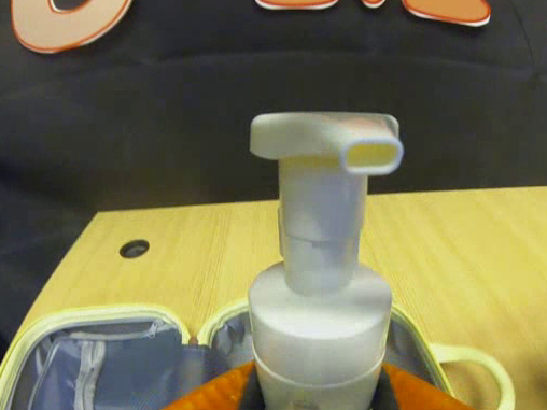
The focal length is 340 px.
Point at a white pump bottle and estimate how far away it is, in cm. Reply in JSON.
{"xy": [318, 295], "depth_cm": 9.3}
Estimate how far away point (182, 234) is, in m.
0.625
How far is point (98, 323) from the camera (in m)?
0.341
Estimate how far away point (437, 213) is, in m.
0.673
